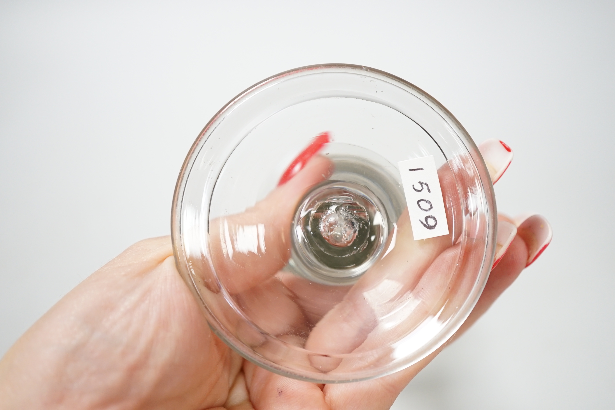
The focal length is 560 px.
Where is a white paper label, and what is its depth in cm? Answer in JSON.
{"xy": [424, 197], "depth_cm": 14.2}
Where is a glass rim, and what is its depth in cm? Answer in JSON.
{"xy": [427, 101], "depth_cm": 13.8}
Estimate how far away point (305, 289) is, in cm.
14.8
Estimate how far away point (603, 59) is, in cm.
19.8
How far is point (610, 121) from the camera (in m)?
0.194
